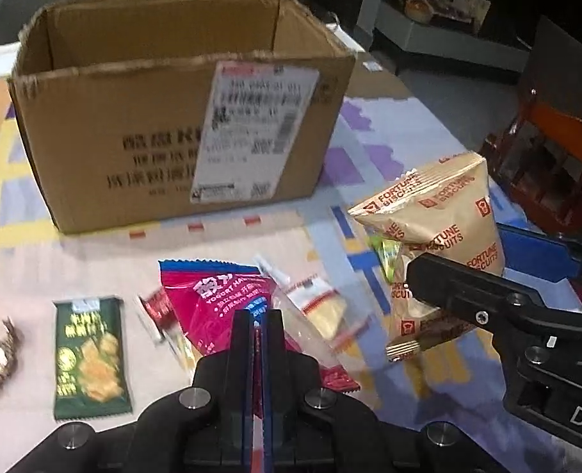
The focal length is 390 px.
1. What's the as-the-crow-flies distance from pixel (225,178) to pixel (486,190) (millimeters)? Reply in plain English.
The distance from pixel (225,178) to pixel (486,190) is 209 millimeters.
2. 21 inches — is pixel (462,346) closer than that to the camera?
yes
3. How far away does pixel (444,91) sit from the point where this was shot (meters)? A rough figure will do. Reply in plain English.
The distance from the camera to pixel (444,91) is 2.32 meters.
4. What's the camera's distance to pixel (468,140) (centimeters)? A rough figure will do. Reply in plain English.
The depth of pixel (468,140) is 198 centimeters.
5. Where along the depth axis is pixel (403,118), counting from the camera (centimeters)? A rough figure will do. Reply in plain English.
The camera sees pixel (403,118) at a depth of 51 centimeters.
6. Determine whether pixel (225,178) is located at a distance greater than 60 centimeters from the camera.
no
